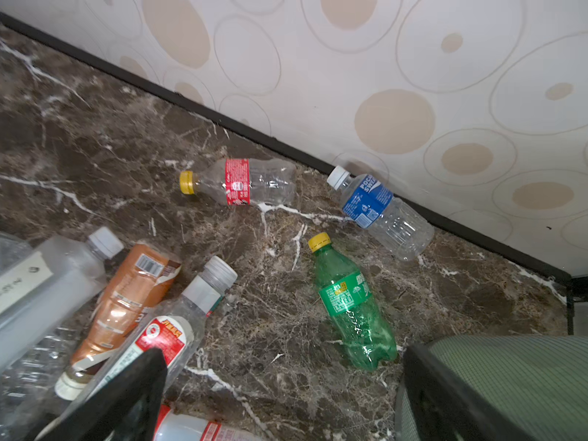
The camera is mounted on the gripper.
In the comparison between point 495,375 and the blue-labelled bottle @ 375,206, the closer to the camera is point 495,375.
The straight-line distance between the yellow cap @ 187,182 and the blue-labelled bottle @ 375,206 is 25.7cm.
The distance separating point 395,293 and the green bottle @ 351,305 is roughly 11.3cm.
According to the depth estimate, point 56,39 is 43.7cm from the camera.
